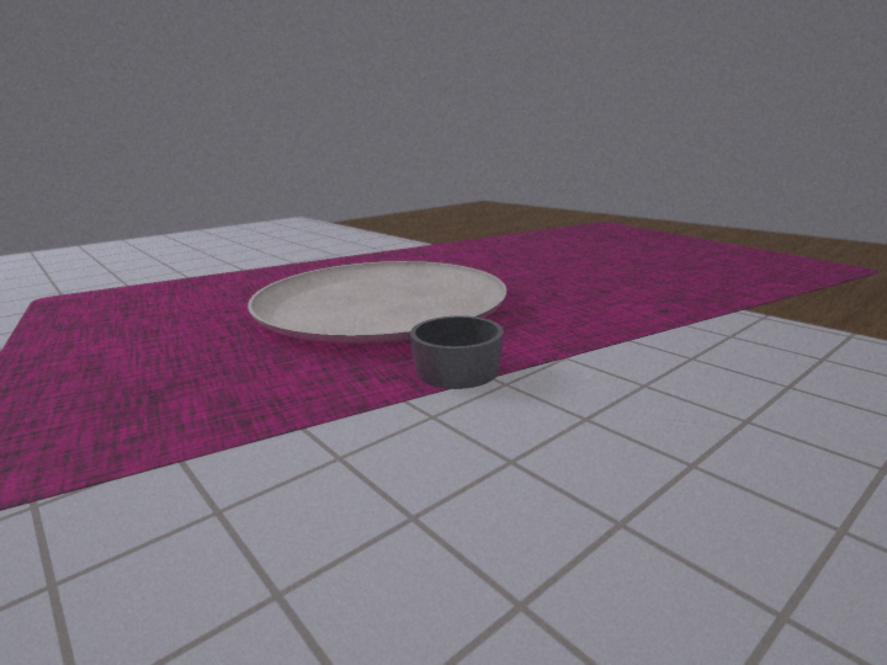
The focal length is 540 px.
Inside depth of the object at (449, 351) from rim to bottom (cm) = 1.5
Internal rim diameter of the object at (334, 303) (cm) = 15.7
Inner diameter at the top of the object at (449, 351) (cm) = 3.8
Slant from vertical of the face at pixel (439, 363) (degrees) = 5
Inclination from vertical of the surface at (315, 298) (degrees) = 90
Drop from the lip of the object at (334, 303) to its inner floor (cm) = 0.9
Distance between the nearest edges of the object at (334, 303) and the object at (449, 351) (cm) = 0.8
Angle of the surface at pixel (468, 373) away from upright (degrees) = 7
